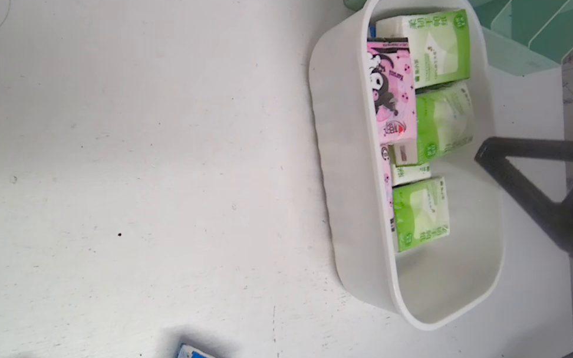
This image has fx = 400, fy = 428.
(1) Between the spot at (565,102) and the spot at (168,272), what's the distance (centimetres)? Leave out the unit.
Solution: 74.4
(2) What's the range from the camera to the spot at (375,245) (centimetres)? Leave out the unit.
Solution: 31.4
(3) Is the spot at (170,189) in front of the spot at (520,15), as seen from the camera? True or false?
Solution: true
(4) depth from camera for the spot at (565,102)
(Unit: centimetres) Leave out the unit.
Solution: 77.5
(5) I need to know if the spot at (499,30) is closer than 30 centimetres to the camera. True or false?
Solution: false
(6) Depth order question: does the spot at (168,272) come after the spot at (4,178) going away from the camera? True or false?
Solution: true
